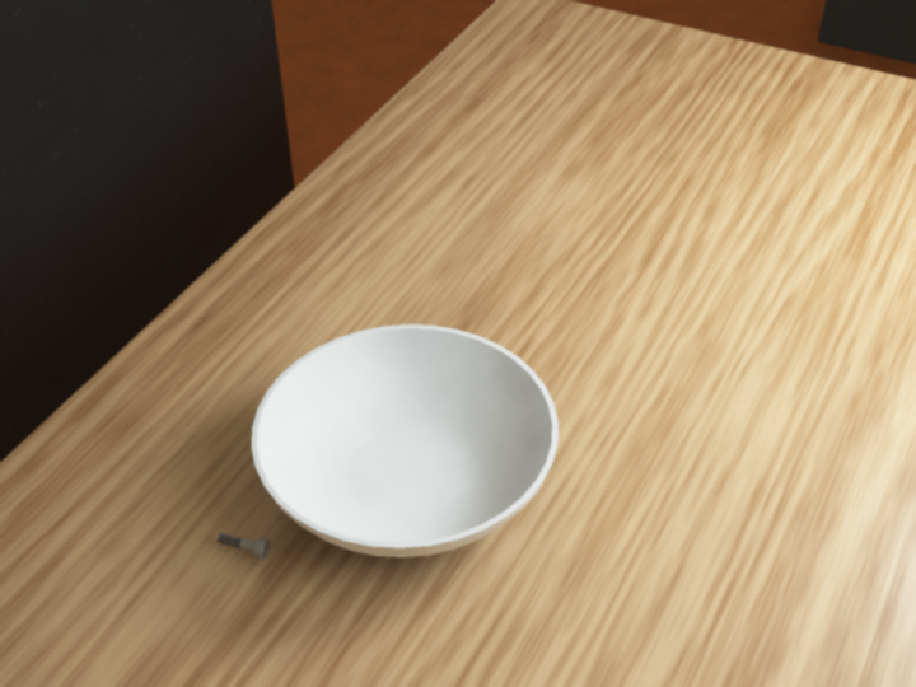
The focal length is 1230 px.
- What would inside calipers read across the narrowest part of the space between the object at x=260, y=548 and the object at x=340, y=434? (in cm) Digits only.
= 2.1
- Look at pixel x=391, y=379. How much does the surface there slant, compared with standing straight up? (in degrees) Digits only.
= 52
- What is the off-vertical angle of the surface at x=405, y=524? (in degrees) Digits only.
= 88
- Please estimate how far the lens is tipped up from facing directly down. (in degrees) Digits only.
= 48
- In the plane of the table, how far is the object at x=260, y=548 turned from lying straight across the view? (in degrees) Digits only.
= 18
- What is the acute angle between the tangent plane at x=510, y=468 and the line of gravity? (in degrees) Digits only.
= 56
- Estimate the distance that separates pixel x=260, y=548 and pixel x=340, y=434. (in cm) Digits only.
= 9.5
